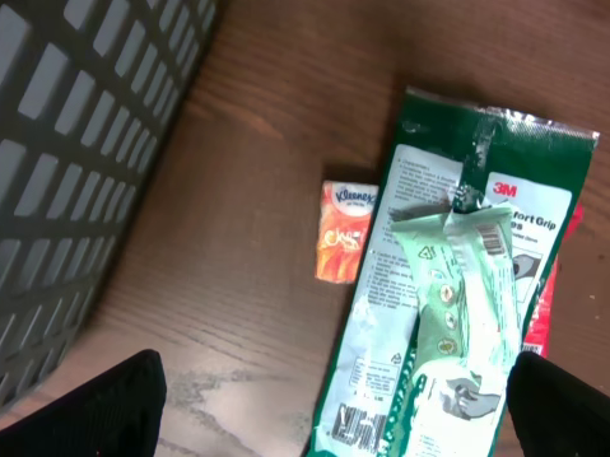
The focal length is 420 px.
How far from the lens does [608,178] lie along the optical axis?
340mm

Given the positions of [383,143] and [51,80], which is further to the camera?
[383,143]

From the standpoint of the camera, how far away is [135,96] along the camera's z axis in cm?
22.4

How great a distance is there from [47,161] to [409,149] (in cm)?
21.9

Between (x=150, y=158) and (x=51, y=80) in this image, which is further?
(x=150, y=158)

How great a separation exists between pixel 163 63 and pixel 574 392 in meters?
0.249

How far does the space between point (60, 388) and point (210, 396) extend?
0.376 ft

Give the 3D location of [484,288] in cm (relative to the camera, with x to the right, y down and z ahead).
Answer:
(11.9, 4.0, 26.5)

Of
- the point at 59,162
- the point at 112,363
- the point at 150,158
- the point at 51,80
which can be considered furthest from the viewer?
the point at 112,363

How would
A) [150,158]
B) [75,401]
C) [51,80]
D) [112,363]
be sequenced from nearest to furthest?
[75,401] → [51,80] → [150,158] → [112,363]

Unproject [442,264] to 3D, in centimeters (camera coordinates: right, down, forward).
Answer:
(9.3, 2.4, 27.5)

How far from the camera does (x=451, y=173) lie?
0.946 ft

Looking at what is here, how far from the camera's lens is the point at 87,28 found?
15.8 centimetres

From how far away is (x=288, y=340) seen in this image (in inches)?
13.06

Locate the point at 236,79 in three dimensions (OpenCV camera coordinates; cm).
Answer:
(-5.5, -12.1, 34.0)

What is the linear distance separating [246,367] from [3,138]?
24.2 centimetres

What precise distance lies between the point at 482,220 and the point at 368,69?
15.9 centimetres

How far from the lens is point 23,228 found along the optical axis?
175 mm

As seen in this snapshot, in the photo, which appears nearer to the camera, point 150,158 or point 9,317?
point 9,317

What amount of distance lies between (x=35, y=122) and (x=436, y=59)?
30.1 cm

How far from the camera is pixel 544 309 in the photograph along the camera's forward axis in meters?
0.293

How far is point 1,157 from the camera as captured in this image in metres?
0.143

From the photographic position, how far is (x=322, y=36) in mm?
343
